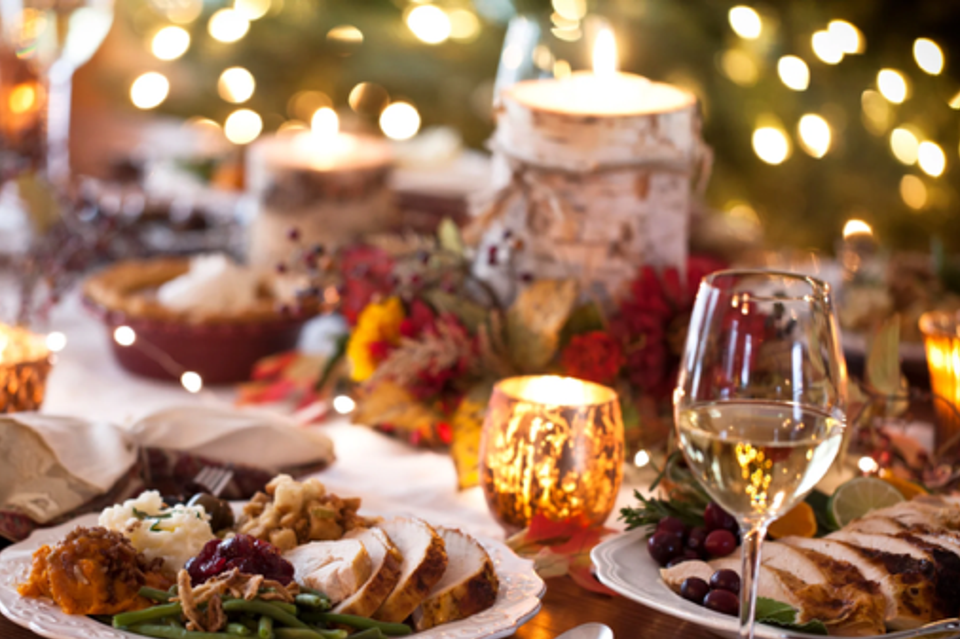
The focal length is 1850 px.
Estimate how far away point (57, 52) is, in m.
1.69
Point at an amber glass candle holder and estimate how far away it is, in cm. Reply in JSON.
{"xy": [551, 450], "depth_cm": 101.8}
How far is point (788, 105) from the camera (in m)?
2.03
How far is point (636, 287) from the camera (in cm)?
120.9
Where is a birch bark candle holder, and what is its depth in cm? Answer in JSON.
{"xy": [594, 173], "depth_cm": 120.7}
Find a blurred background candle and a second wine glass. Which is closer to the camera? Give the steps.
Blurred background candle: at (315, 188), depth ≈ 147.5 cm
Second wine glass: at (757, 454), depth ≈ 81.3 cm
Comparison: 81.3 < 147.5
Closer: second wine glass
